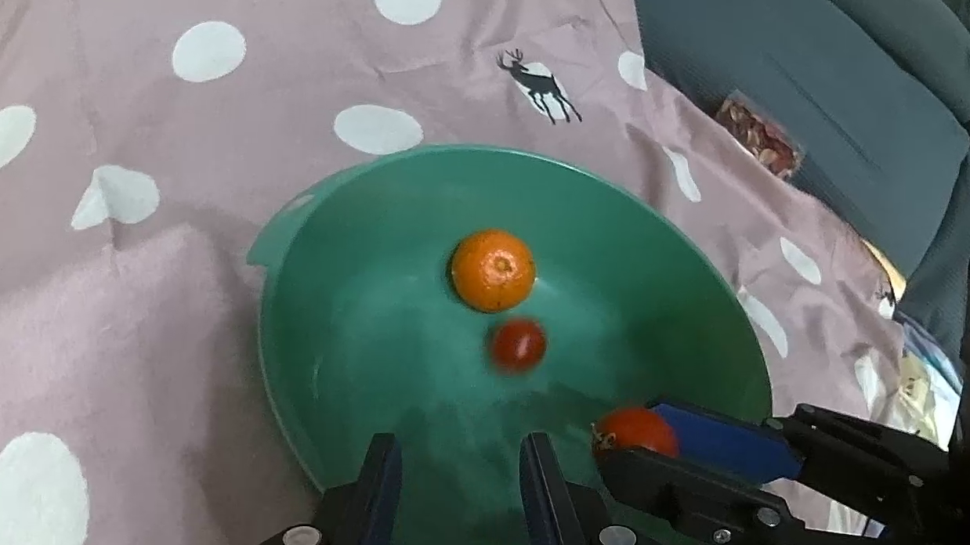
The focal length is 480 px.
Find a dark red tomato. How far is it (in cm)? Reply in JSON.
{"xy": [519, 343], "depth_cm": 23.1}
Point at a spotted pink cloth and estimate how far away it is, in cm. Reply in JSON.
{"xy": [80, 120], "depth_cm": 26.7}
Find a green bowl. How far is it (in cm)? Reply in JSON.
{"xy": [367, 340], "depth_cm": 23.0}
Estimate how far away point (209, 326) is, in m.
0.187
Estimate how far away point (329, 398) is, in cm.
20.4
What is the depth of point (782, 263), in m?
0.434
